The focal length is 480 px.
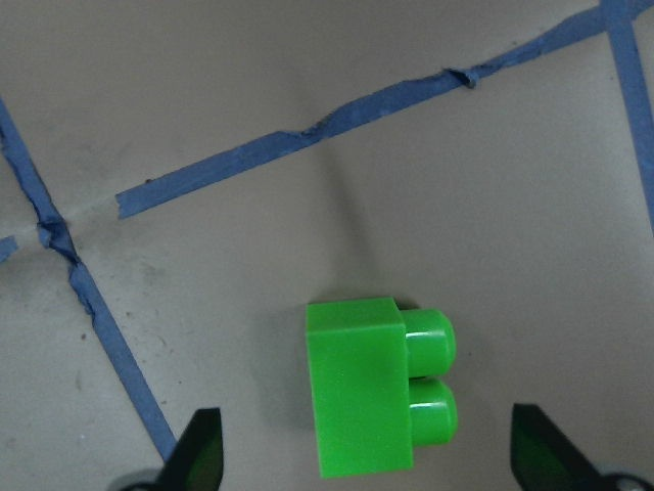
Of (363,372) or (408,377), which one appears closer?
(363,372)

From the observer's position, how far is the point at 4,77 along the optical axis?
0.595ft

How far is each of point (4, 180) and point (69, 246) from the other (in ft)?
0.117

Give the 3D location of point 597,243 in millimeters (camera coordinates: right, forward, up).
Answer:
(115, 203, 1)

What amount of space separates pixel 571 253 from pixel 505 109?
6.8cm

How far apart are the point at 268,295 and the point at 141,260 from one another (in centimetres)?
5.5

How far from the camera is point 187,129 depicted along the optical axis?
0.188 meters

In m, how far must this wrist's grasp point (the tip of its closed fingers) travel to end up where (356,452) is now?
0.035

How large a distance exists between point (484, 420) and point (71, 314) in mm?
191

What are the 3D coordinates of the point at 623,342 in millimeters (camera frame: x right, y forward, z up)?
(133, 214, -44)

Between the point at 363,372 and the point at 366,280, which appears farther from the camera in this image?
the point at 366,280

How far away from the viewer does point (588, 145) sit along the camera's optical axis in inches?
7.64

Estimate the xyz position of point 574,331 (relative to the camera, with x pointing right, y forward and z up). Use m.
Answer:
(0.110, 0.212, -0.039)

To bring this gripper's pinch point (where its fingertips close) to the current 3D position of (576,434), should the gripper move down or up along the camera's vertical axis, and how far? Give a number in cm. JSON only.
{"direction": "down", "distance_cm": 3.2}

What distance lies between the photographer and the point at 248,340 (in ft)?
0.686

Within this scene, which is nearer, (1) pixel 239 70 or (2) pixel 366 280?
(1) pixel 239 70

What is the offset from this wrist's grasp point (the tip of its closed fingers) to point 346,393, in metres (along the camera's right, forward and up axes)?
(-0.005, 0.021, 0.002)

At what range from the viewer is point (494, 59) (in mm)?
185

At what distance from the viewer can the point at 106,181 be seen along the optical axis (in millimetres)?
191

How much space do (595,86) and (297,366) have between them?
0.170 meters

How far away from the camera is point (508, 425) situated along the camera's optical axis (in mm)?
222

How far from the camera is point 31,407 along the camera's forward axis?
0.213 metres

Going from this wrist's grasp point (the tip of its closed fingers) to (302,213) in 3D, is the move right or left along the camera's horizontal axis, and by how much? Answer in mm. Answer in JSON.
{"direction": "left", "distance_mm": 23}

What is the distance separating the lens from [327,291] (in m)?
0.205
